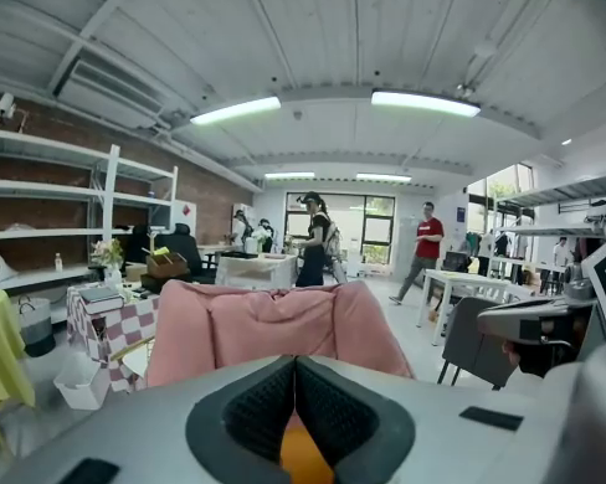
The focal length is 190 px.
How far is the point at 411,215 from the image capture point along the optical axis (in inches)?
183.03

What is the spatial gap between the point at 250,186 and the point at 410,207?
166.86 inches

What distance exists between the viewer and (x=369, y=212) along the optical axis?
4790 mm

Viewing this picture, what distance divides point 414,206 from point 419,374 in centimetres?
443.5

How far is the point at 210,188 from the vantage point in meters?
3.952

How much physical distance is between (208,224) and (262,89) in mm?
2957

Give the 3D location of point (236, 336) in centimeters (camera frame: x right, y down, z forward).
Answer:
(-16.5, 23.5, 41.3)

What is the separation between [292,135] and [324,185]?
1.833 meters

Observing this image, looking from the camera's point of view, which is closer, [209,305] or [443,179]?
[209,305]

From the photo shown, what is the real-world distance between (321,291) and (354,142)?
351.9 centimetres

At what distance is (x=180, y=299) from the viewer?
0.389m

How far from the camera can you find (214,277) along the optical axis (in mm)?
2056

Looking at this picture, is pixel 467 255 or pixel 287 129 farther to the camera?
pixel 467 255

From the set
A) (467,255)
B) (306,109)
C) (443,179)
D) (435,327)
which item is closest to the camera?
(435,327)

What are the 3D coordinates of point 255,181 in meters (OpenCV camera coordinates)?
(-1.310, -1.696, 5.074)

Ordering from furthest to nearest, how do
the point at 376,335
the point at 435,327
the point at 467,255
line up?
the point at 467,255 > the point at 435,327 > the point at 376,335

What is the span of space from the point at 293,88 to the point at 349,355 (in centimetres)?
267.3

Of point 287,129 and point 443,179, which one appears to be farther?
point 443,179

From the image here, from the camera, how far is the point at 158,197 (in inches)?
95.80

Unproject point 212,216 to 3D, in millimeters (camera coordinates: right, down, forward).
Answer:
(-2083, -626, 4117)

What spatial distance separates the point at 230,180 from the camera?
463.5 cm

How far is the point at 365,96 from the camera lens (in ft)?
6.014

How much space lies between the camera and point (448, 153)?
298.8 centimetres
